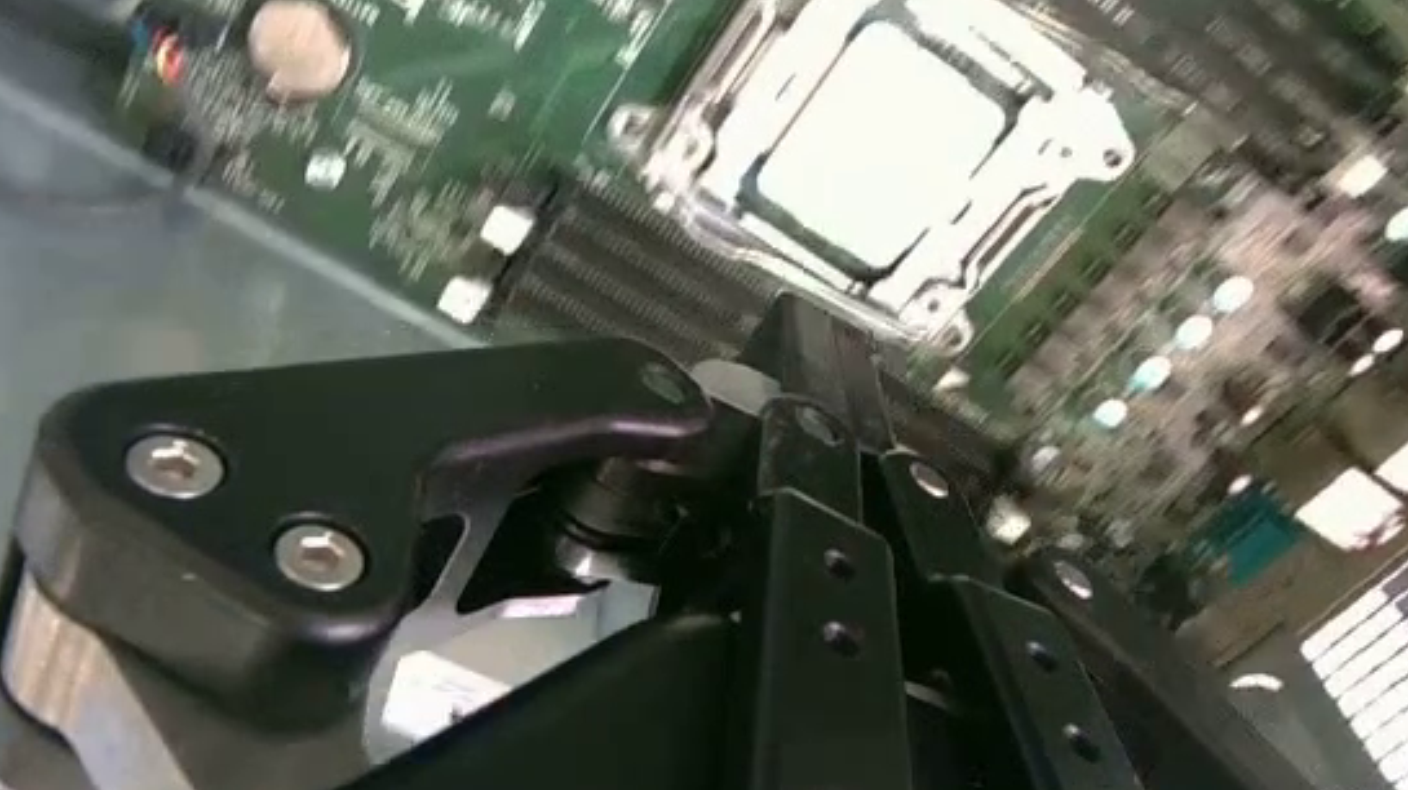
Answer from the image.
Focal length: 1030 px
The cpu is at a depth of 22.5 centimeters.
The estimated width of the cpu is 4.1 centimeters.
